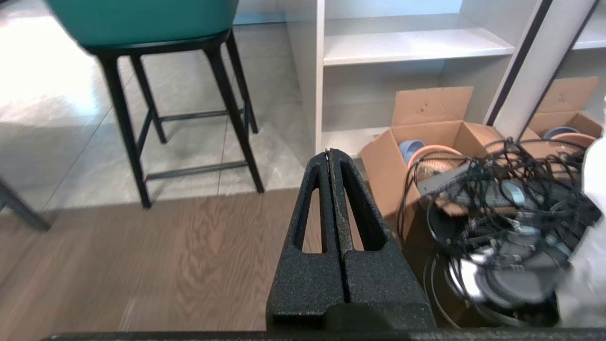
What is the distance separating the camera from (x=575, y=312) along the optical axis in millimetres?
535

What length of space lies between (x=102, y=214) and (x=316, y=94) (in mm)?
848

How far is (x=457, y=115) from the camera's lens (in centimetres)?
100.6

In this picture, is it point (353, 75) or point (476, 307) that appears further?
point (353, 75)

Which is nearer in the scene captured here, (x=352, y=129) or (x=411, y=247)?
(x=411, y=247)

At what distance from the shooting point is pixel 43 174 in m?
1.215

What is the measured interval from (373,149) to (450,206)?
1.244 feet

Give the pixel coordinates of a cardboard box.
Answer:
(428, 139)

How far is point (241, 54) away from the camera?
2.031 meters

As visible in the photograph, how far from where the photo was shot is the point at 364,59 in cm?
84.6

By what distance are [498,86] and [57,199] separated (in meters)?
1.579

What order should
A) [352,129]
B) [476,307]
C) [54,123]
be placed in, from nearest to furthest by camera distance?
[476,307], [352,129], [54,123]

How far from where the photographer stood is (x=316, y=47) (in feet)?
2.647

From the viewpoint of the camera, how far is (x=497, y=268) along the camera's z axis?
552 mm

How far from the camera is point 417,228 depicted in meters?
0.789

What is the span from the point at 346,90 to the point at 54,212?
3.921ft

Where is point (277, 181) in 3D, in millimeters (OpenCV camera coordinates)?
(-103, 40, 1168)

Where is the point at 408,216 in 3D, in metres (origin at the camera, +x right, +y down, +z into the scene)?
(0.284, 0.125, 0.828)
